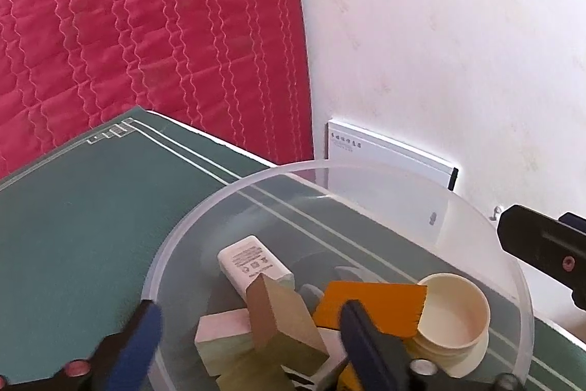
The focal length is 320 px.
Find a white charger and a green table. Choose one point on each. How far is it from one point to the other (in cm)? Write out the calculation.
White charger: pixel (250, 265), depth ≈ 18.6 cm
Green table: pixel (8, 270), depth ≈ 23.6 cm
Difference in the image plane ≈ 23.5 cm
Depth difference = 23.6 - 18.6 = 5.0 cm
Distance = √(difference in the image plane² + depth difference²) = √(23.5² + 5.0²) = 24.0 cm
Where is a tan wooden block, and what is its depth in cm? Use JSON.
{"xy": [284, 317], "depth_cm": 12.2}
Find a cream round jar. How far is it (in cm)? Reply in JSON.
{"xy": [454, 322], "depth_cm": 13.5}
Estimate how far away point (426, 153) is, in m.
0.69
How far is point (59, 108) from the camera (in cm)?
45.1
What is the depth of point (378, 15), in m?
0.58
